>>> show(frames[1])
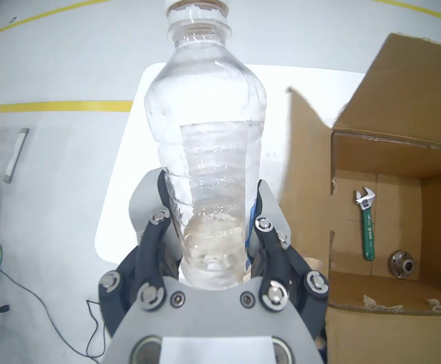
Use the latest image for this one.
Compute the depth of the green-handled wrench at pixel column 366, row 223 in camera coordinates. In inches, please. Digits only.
13.3
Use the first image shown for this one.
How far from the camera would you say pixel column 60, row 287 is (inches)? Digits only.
37.6
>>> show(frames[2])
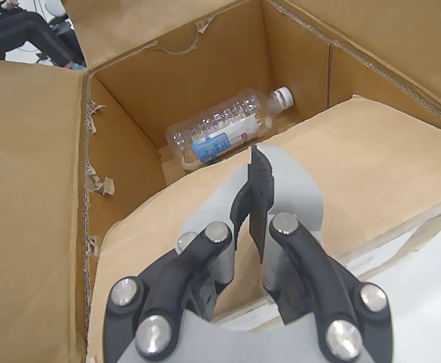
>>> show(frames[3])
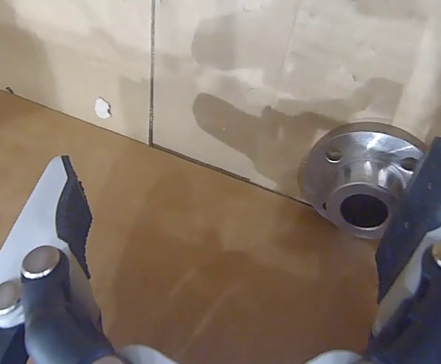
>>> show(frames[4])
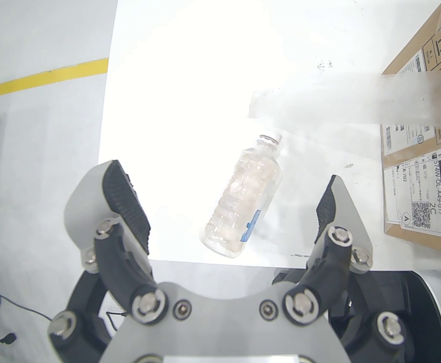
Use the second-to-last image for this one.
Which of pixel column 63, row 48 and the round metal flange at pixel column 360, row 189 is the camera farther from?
pixel column 63, row 48
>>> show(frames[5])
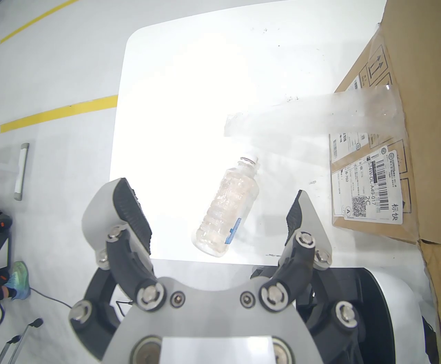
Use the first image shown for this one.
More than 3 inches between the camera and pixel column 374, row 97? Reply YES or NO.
YES
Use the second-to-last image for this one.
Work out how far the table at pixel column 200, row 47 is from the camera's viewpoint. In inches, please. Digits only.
14.0
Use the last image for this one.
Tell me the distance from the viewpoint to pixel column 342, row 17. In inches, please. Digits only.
12.9
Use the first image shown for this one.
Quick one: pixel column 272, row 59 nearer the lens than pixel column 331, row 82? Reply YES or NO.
NO
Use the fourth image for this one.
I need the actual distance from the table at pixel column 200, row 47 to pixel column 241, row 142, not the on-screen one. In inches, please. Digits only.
7.9
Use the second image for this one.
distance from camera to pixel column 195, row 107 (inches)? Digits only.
14.9
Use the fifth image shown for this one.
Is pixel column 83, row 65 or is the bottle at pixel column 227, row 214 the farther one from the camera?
pixel column 83, row 65
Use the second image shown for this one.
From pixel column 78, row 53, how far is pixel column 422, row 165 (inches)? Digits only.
94.2
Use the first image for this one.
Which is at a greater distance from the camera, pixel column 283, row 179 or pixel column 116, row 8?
pixel column 116, row 8
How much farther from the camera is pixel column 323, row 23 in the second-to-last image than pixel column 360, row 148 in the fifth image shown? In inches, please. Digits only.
3.9
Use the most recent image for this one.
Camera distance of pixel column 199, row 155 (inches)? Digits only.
13.6
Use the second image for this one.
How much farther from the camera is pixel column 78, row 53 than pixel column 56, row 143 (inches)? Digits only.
68.4
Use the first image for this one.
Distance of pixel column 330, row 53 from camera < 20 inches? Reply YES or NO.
NO
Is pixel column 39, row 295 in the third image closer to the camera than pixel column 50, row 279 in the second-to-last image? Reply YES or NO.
YES
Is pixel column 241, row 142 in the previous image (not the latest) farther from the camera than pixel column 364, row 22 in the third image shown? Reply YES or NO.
YES
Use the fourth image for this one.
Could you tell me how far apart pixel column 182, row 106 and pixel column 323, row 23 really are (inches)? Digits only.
11.1
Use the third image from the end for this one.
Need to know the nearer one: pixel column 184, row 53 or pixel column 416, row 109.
pixel column 416, row 109
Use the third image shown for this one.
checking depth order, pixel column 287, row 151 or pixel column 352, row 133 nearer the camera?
pixel column 352, row 133
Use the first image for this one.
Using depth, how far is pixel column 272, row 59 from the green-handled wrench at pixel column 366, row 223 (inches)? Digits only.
52.5
